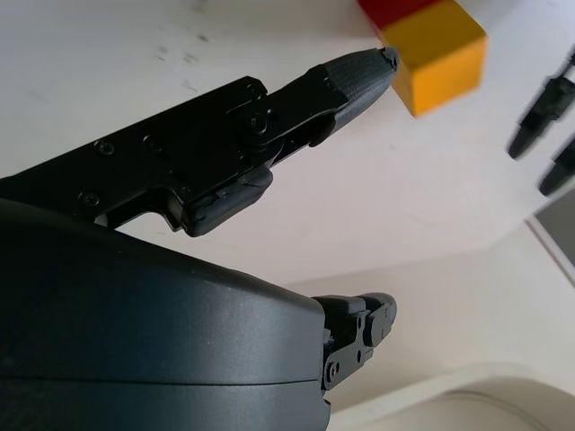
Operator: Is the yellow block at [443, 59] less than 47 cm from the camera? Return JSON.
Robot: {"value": true}
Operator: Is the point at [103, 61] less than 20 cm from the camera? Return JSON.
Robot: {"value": false}
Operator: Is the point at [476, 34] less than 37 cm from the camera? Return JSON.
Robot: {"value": true}
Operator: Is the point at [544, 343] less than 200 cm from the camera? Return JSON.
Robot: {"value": true}
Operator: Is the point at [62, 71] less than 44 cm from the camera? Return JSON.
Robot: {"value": true}
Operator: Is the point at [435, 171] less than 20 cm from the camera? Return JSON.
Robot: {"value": false}
